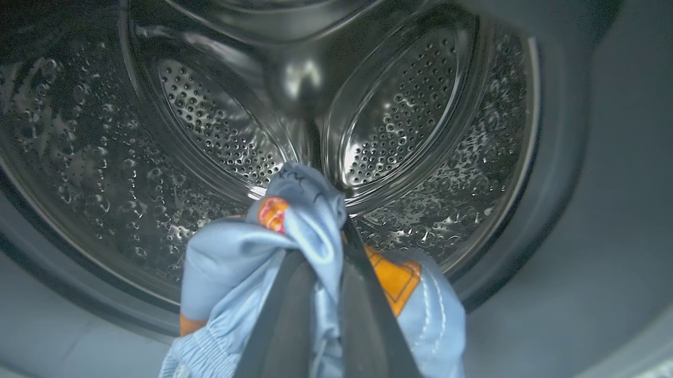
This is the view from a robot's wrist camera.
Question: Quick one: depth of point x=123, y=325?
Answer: about 18.3 cm

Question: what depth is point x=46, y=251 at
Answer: about 16.5 cm

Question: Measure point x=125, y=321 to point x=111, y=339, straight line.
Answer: about 1.4 cm

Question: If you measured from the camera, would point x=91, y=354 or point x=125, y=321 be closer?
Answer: point x=91, y=354

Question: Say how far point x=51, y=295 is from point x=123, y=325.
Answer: about 5.0 cm

